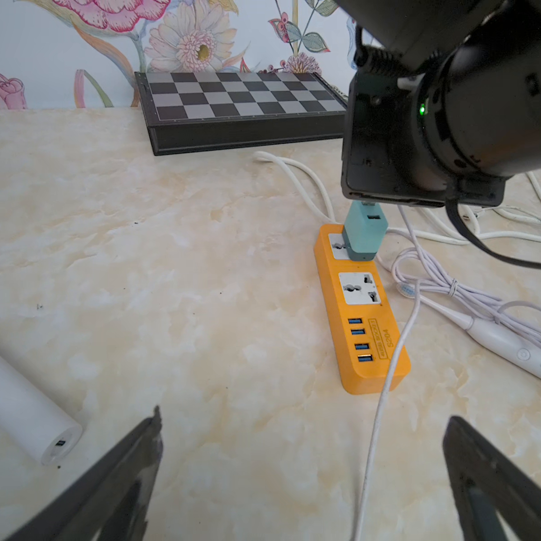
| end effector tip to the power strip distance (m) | 0.163 |
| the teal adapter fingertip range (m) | 0.202 |
